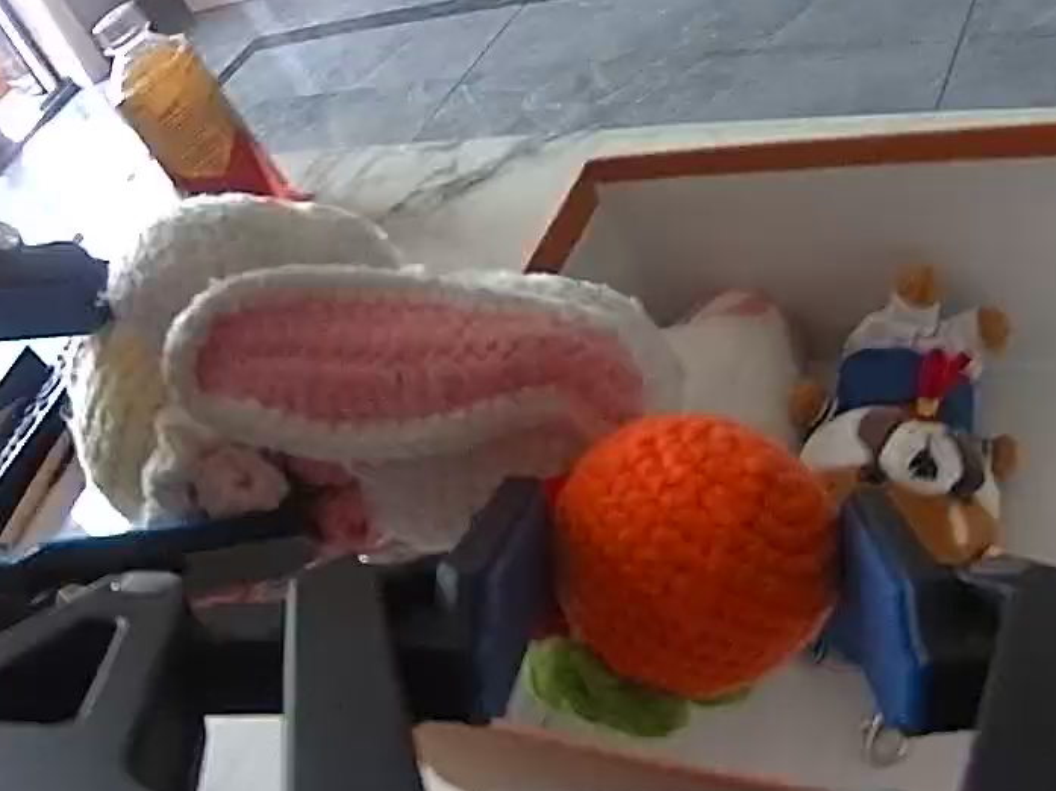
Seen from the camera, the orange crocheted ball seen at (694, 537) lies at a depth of 120 millimeters.
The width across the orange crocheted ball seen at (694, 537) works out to 31 millimeters.
